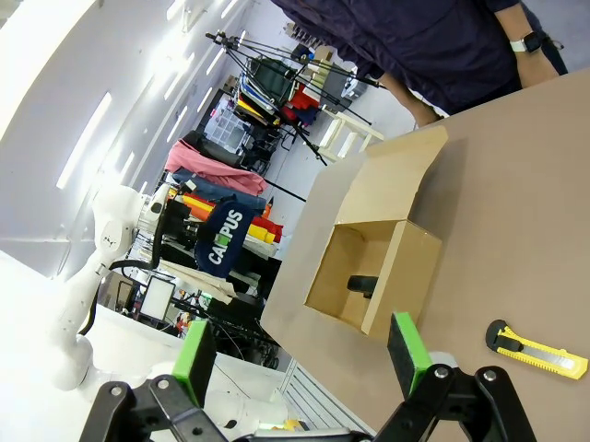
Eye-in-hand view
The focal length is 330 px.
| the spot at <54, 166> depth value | 2.405 m |
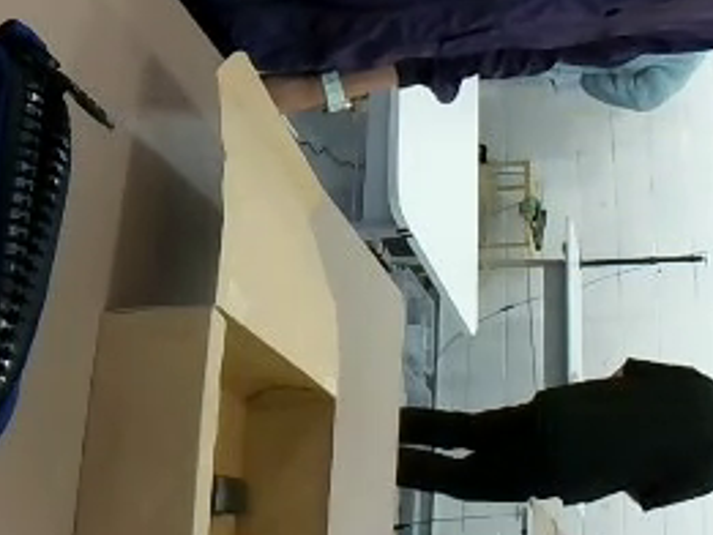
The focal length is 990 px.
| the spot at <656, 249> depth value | 4.564 m |
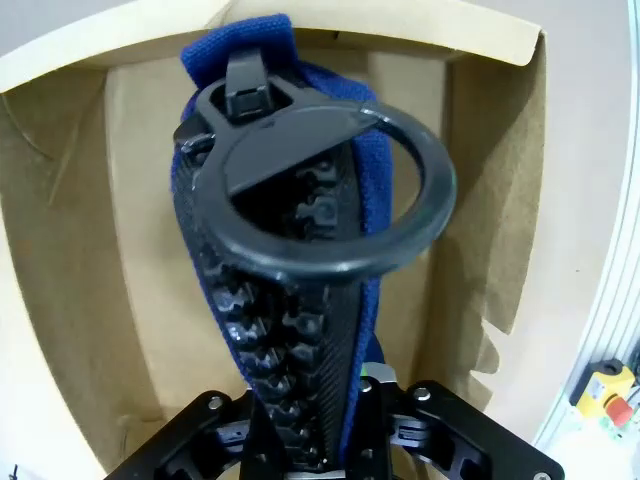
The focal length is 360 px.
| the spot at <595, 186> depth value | 0.185 m |
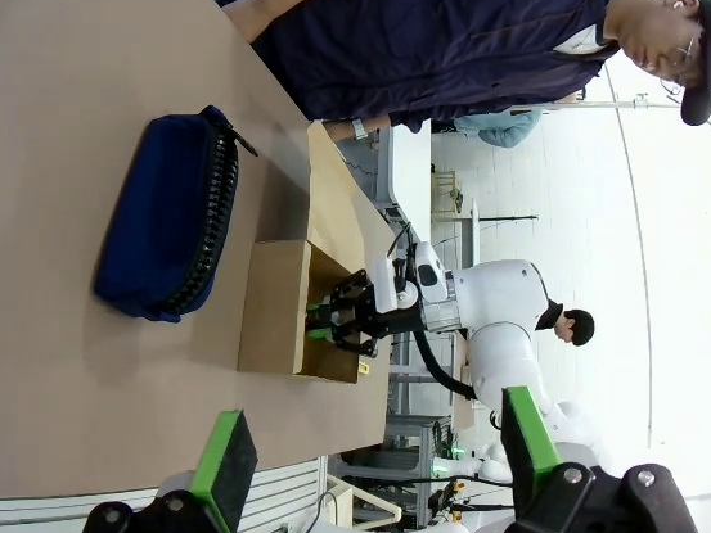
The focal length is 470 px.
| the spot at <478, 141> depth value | 4.881 m |
